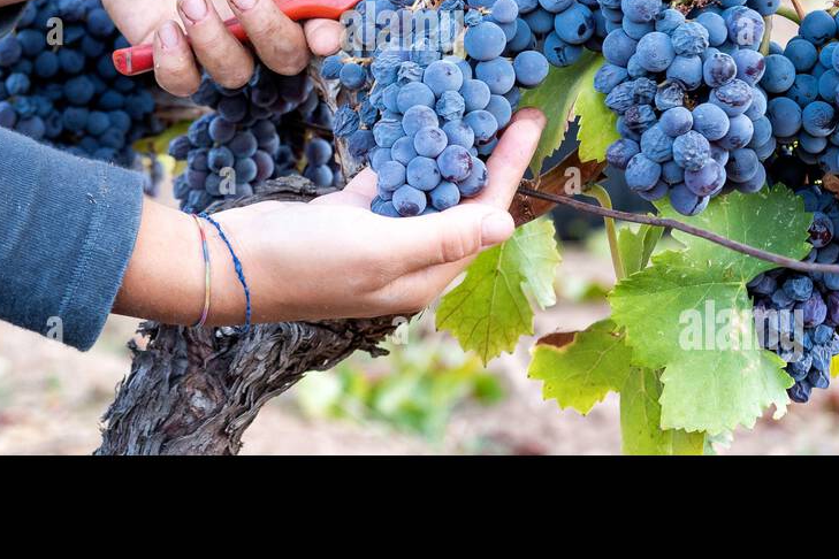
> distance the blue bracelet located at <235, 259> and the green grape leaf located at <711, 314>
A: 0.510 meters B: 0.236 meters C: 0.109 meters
B
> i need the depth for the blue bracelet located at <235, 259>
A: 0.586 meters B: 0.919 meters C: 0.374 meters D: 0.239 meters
B
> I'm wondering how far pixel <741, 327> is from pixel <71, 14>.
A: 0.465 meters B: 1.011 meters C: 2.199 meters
A
